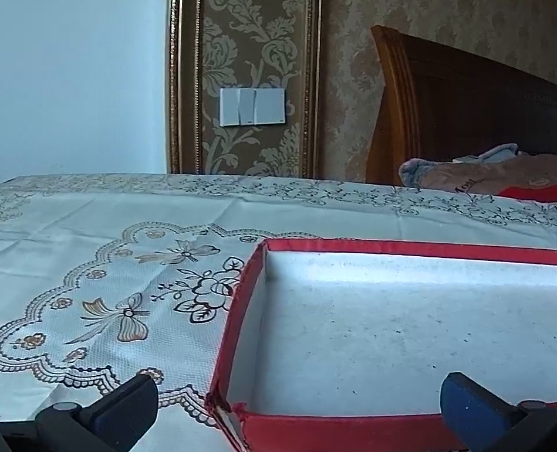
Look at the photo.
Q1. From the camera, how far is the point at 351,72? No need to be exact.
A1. It's about 124 cm away.

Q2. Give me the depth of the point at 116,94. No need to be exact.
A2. Approximately 91 cm.

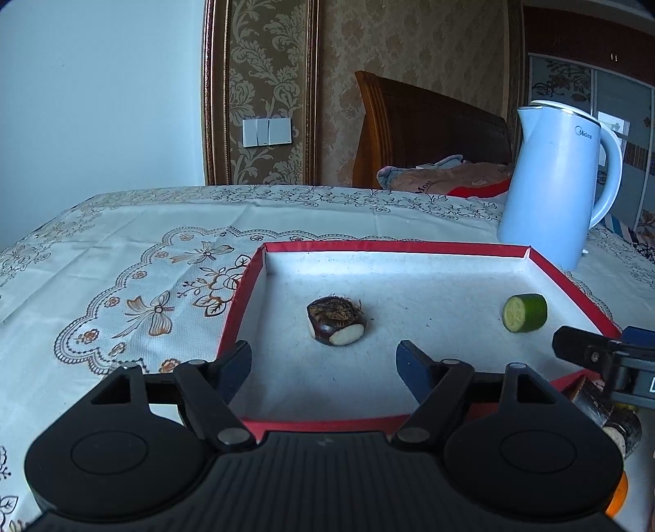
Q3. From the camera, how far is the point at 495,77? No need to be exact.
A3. It's about 182 cm away.

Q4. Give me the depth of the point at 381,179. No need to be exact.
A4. Approximately 114 cm.

